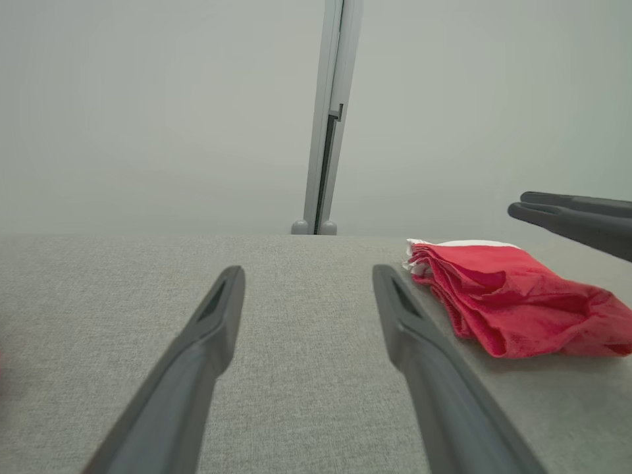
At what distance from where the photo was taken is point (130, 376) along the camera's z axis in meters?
0.205

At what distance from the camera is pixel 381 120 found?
2.280 feet

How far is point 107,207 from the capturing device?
2.205 feet

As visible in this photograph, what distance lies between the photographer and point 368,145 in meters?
0.716

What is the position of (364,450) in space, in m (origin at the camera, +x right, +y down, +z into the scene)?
(0.028, 0.124, 0.180)

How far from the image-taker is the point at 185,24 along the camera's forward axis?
0.557 meters

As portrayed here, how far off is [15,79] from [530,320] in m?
0.816

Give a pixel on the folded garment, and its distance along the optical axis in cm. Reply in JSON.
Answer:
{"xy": [515, 296], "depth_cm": 24.8}

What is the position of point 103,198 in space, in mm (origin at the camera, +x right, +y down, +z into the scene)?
(-437, -79, 662)

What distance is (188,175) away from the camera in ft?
2.215

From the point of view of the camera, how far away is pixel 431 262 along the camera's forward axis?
0.302 metres

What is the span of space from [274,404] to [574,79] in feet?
3.031

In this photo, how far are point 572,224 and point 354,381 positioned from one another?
175mm

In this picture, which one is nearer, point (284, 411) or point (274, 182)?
point (284, 411)

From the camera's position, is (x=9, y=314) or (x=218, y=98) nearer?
(x=9, y=314)

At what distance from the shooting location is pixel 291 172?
71.5 centimetres

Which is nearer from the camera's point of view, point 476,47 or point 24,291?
point 24,291

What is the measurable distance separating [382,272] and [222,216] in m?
0.675
